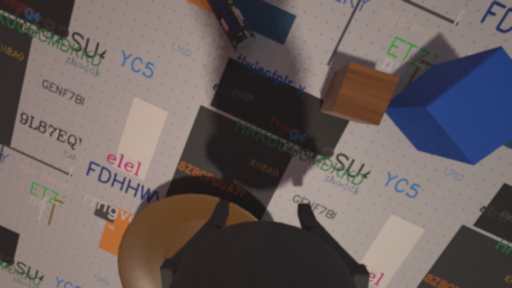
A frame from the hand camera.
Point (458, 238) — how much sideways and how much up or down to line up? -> To face point (458, 238) head-on, the hand should translate 0.169 m to the right and 0.037 m down.
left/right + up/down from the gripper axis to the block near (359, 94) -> You point straight at the block near (359, 94) after moving 0.062 m to the right and 0.083 m up.
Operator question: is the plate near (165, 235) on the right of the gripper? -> no
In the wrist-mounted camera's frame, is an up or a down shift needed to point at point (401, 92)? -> For pointing at point (401, 92), the required shift in the wrist image is up.
